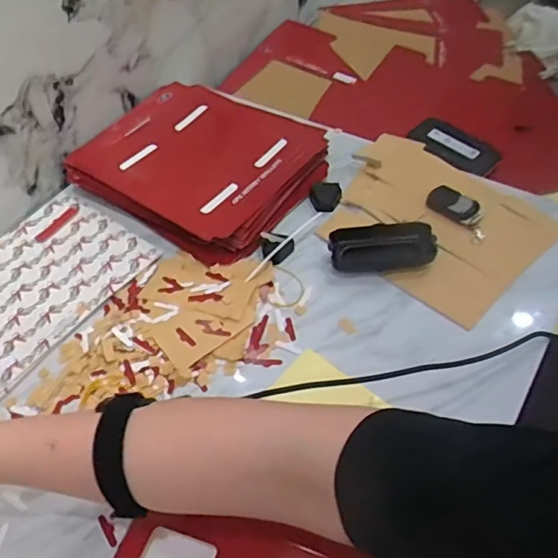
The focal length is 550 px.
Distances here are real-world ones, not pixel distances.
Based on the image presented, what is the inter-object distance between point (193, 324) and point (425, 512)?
31.5 cm

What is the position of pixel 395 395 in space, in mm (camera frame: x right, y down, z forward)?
(106, 106, 501)

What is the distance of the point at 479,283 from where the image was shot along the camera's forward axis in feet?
1.892

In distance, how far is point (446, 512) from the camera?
0.298 metres

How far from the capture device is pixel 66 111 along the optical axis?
0.688m

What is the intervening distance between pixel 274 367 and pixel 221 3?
2.018ft

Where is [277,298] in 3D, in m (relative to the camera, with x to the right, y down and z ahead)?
(-0.001, 0.021, 0.580)

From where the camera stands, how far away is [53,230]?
65.9cm

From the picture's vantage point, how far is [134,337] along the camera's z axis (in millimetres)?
551

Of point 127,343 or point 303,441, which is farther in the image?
point 127,343

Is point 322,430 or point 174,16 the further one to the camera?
point 174,16

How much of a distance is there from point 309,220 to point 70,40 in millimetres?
355

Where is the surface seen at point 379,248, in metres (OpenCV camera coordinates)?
(0.111, -0.034, 0.609)

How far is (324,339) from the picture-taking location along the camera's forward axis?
0.545 m

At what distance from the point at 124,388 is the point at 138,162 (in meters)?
0.299

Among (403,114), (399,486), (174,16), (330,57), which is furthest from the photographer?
(403,114)

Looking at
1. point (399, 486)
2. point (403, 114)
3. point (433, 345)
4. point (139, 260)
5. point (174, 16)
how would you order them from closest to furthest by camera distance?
point (399, 486)
point (433, 345)
point (139, 260)
point (174, 16)
point (403, 114)

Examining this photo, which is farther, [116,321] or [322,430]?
[116,321]

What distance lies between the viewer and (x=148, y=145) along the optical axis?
2.287 feet

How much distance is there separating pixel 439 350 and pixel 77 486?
0.338m

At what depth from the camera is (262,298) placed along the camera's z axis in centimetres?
58.1

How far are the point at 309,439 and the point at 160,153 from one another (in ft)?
1.619

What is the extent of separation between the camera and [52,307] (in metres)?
0.588
